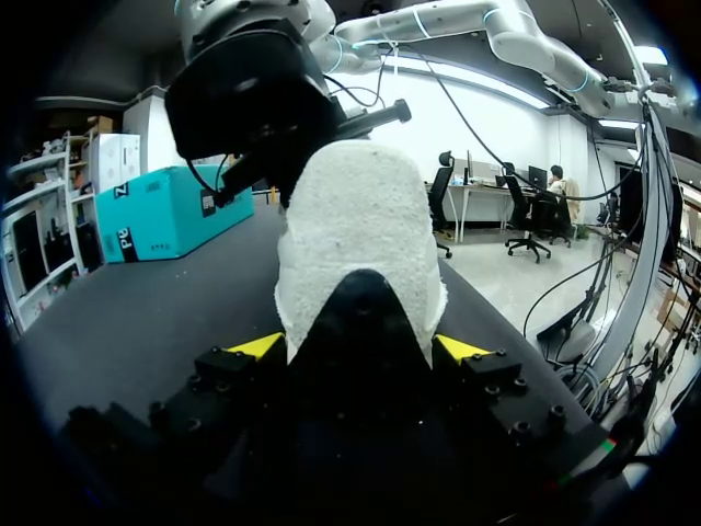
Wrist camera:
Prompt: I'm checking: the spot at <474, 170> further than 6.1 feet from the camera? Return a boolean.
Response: True

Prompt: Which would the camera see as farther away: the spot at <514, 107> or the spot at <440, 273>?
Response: The spot at <514, 107>.

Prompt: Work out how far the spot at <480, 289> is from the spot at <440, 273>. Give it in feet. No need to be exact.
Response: About 6 feet.

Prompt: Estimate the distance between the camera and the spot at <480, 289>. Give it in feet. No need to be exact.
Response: About 5 feet.

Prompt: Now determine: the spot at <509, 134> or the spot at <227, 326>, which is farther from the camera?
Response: The spot at <509, 134>.

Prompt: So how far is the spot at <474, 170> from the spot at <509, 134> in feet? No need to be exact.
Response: About 3 feet.

